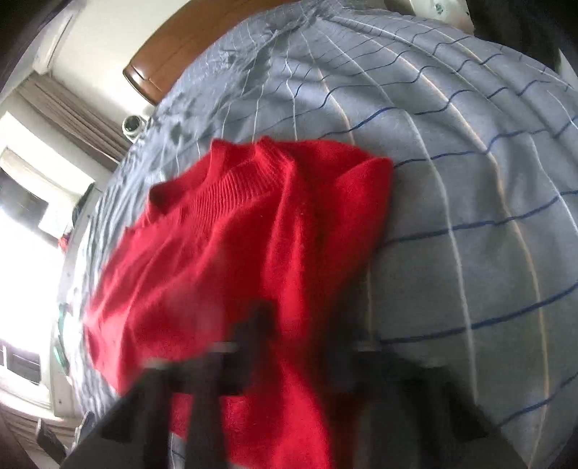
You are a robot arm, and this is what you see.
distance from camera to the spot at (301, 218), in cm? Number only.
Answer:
11.3
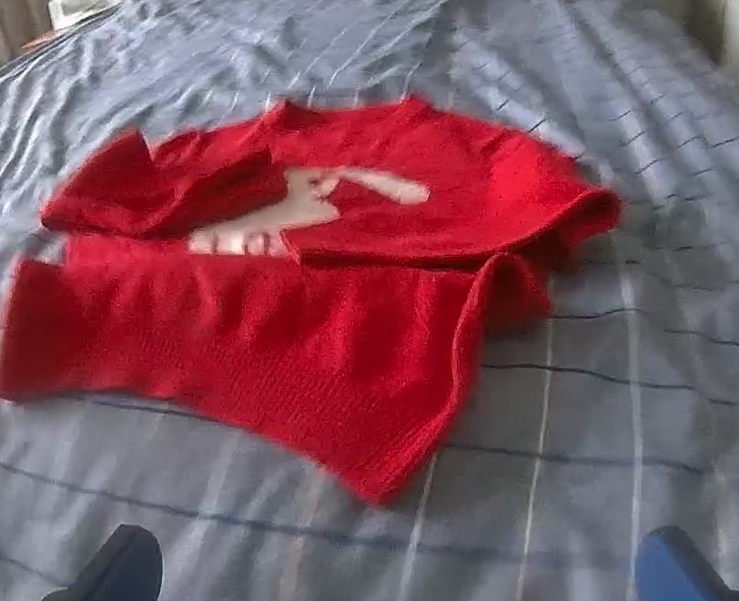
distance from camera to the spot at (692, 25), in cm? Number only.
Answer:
152.0
